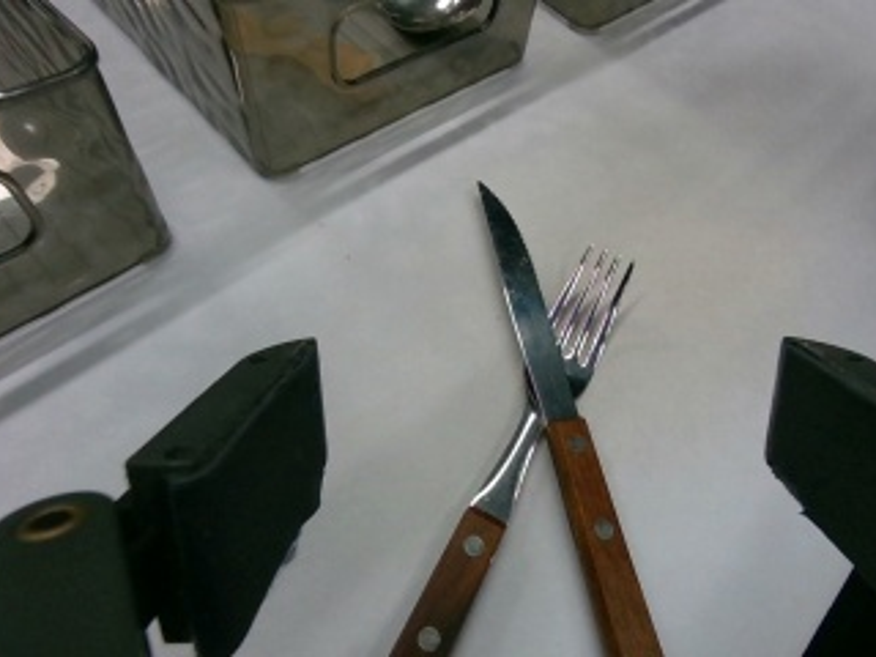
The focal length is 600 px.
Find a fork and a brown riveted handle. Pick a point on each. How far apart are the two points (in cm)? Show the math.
Fork: at (584, 310), depth ≈ 22.9 cm
Brown riveted handle: at (600, 540), depth ≈ 17.4 cm
Difference across the image ≈ 6.9 cm
Depth difference = 22.9 - 17.4 = 5.5 cm
Straight-line distance = √(difference across the image² + depth difference²) = √(6.9² + 5.5²) = 8.8 cm
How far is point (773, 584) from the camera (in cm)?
18.6
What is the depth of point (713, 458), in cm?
20.5
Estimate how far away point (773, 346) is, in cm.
23.5
